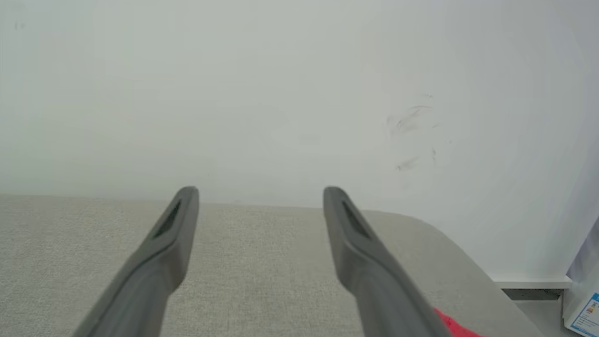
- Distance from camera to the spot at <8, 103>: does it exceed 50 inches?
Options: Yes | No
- No
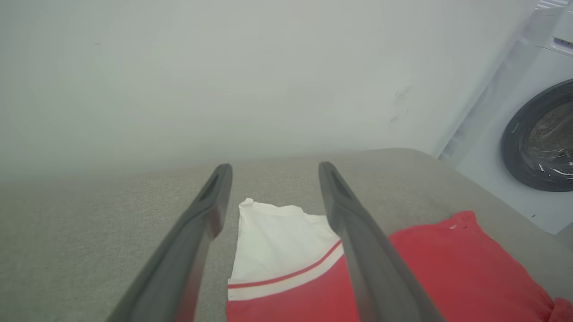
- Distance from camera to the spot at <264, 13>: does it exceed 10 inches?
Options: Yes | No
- Yes
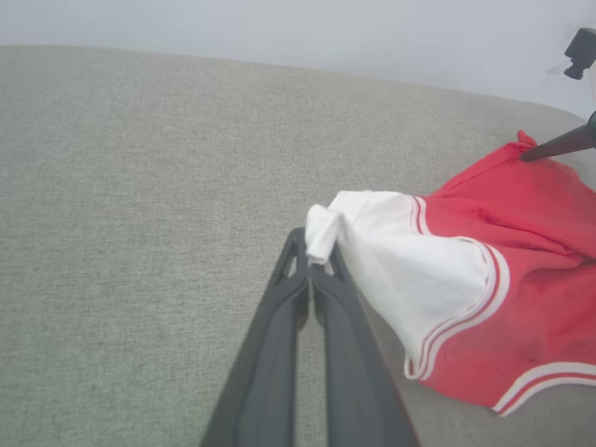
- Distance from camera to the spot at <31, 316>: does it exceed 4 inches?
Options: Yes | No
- Yes
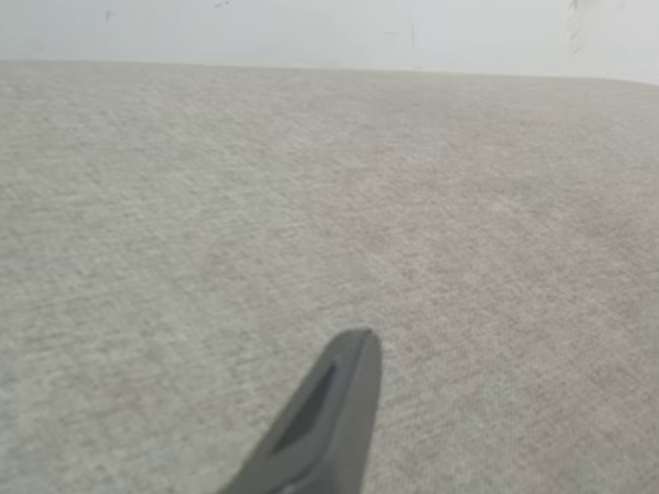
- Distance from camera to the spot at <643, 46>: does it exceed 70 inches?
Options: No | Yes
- No
